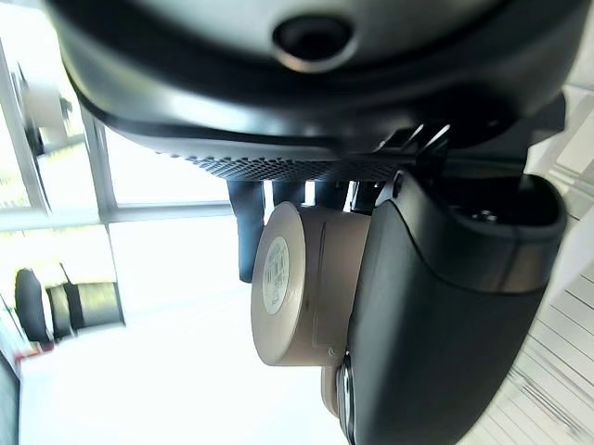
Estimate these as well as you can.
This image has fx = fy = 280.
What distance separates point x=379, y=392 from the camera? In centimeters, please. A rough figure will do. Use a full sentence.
From where the picture was taken, point x=379, y=392 is about 8 cm away.
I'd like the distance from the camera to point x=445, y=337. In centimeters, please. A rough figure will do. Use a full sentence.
The depth of point x=445, y=337 is 7 cm.
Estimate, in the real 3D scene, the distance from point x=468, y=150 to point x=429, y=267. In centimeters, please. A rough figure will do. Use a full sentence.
Taking depth into account, point x=468, y=150 and point x=429, y=267 are 3 cm apart.
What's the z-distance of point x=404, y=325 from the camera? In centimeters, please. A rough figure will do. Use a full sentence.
The depth of point x=404, y=325 is 7 cm.
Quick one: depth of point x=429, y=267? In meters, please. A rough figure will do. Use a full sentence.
The estimated depth of point x=429, y=267 from the camera is 0.06 m.
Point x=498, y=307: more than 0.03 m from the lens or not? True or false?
true
